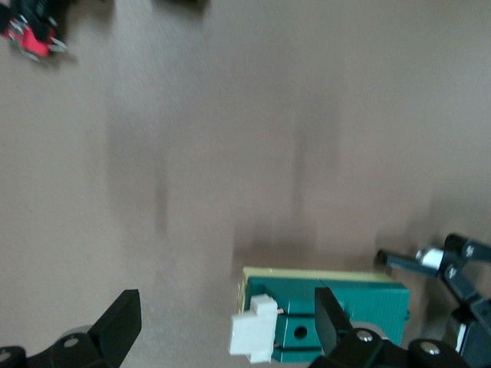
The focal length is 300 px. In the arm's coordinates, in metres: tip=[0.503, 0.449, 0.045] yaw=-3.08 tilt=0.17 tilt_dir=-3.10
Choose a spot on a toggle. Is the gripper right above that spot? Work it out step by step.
Toggle: at (253, 336)
Going straight down, the gripper lands at: (219, 258)
Offset right in the picture ≈ 0.015 m
Offset up in the picture ≈ -0.032 m
Picture right, in the arm's axes = (cos(yaw), sin(yaw)) = (cos(-3.08), sin(-3.08)) = (-0.998, -0.062)
Picture up, in the arm's axes = (-sin(yaw), cos(yaw)) = (0.062, -0.998)
Move = offset right · picture right + offset up · picture up = 0.015 · (-0.998, -0.062) + (-0.032) · (0.062, -0.998) = (-0.017, 0.031) m
New position = tip + move = (0.503, 0.449) + (-0.017, 0.031) = (0.486, 0.480) m
Length of the move = √((-0.017)² + 0.031²) = 0.035 m
Lined up (within 0.02 m)? 0.035 ≥ 0.02, so no
